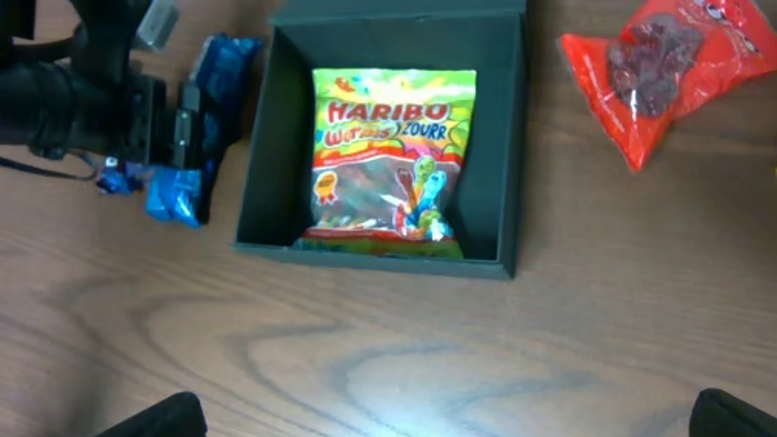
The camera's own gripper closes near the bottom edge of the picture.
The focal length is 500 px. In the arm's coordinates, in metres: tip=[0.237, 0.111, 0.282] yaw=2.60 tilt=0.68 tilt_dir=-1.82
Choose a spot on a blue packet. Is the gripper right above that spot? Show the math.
Blue packet: pixel (179, 191)
Where the gripper would land: (529, 380)
Error right in the image ≈ -0.298 m
Error up in the image ≈ 0.156 m
Image right, in the arm's axes = (cos(yaw), sin(yaw)) = (cos(2.60), sin(2.60)) = (-0.857, 0.516)
Image up, in the arm's axes = (-sin(yaw), cos(yaw)) = (-0.516, -0.857)
Move = error right * image right + error up * image up = -0.298 * (-0.857, 0.516) + 0.156 * (-0.516, -0.857) = (0.175, -0.287) m
Goal = tip + move = (0.237, 0.111) + (0.175, -0.287) = (0.412, -0.176) m
Distance to move = sqrt(0.175^2 + (-0.287)^2) = 0.336 m
Lined up (within 0.02 m)? 0.336 >= 0.02, so no
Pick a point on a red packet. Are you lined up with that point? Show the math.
Red packet: pixel (696, 43)
Where the gripper would land: (529, 380)
Error right in the image ≈ 0.126 m
Error up in the image ≈ 0.235 m
Image right, in the arm's axes = (cos(yaw), sin(yaw)) = (cos(2.60), sin(2.60)) = (-0.857, 0.516)
Image up, in the arm's axes = (-sin(yaw), cos(yaw)) = (-0.516, -0.857)
Move = error right * image right + error up * image up = 0.126 * (-0.857, 0.516) + 0.235 * (-0.516, -0.857) = (-0.229, -0.136) m
Goal = tip + move = (0.237, 0.111) + (-0.229, -0.136) = (0.008, -0.025) m
Distance to move = sqrt((-0.229)^2 + (-0.136)^2) = 0.266 m
Lined up (within 0.02 m)? 0.266 >= 0.02, so no
